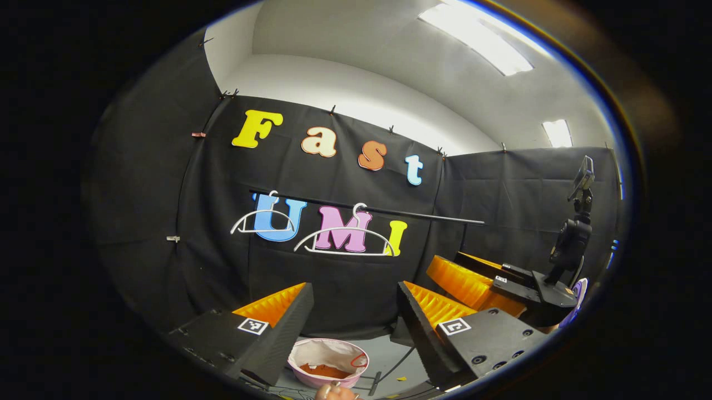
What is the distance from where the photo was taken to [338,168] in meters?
1.153

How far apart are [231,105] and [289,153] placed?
2.291 feet

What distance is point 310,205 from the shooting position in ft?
3.482

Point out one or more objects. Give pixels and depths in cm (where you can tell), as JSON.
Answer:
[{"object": "dark cable", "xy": [392, 366]}, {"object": "pink-rimmed white hamper", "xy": [328, 350]}, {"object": "black rail", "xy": [389, 212], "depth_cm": 62.4}]

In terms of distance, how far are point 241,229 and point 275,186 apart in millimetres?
364

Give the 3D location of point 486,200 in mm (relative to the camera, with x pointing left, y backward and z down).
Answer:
(-879, -967, -16)

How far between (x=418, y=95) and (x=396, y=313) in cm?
275.9

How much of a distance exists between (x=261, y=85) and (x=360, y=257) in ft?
6.494

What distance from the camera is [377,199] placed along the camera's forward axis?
4.045 feet

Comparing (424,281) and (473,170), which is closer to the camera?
(473,170)

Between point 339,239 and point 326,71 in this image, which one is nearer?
point 339,239

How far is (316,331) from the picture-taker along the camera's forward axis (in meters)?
1.005

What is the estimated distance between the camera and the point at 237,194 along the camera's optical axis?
2.960 ft

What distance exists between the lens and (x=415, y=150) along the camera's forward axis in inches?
54.53

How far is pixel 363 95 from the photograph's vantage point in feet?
5.122

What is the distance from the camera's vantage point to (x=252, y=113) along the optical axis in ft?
3.095

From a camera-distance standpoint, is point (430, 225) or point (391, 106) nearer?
point (430, 225)

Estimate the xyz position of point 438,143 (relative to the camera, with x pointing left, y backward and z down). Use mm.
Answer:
(-872, -1644, -706)
